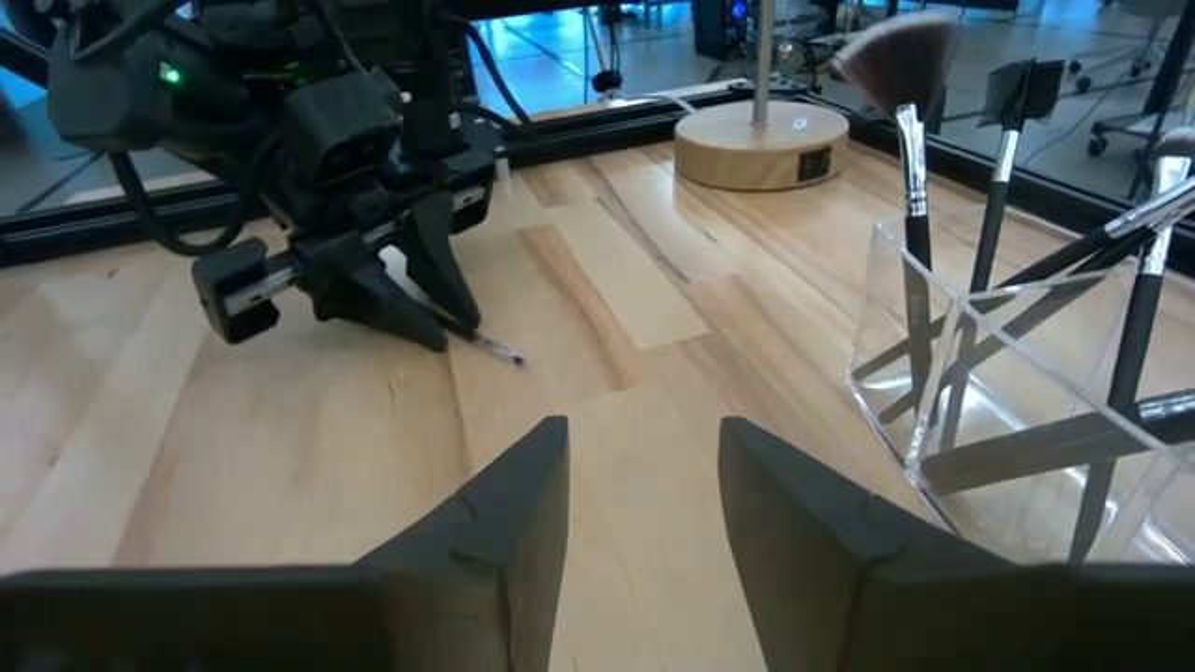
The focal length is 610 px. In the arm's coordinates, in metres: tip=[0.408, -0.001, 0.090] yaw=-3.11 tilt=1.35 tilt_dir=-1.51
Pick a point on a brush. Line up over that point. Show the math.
Brush: at (1177, 146)
Spot straight below the gripper: below the picture
Gap right in the picture ≈ 0.175 m
Gap up in the picture ≈ 0.112 m
Picture right, in the arm's axes = (cos(yaw), sin(yaw)) = (cos(-3.11), sin(-3.11)) = (-1.000, -0.032)
Picture up, in the arm's axes = (-sin(yaw), cos(yaw)) = (0.032, -1.000)
Move = gap right * picture right + gap up * picture up = 0.175 * (-1.000, -0.032) + 0.112 * (0.032, -1.000) = (-0.171, -0.118) m
Goal = tip + move = (0.408, -0.001) + (-0.171, -0.118) = (0.237, -0.119) m
Distance to move = sqrt((-0.171)^2 + (-0.118)^2) = 0.208 m
Lined up to begin with (within 0.02 m)? 0.208 >= 0.02, so no
